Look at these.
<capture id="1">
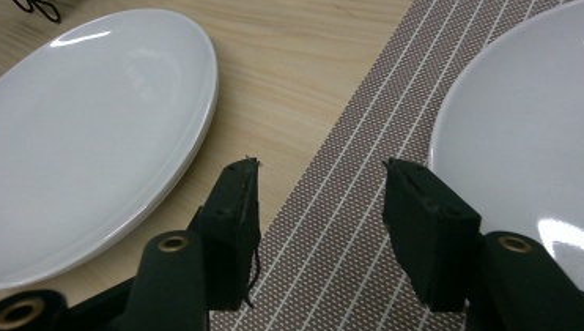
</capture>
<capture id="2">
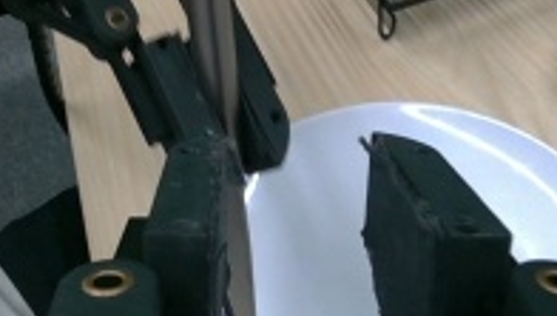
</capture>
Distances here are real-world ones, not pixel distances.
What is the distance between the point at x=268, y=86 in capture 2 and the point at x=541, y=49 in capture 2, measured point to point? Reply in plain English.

roughly 28.6 centimeters

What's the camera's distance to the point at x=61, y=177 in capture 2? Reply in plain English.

It's roughly 124.0 centimeters from the lens.

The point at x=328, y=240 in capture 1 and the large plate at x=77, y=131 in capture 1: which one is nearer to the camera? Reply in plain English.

The closer one is the point at x=328, y=240 in capture 1.

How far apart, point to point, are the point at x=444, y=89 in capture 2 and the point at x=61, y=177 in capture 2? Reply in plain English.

That's roughly 102.7 centimeters.

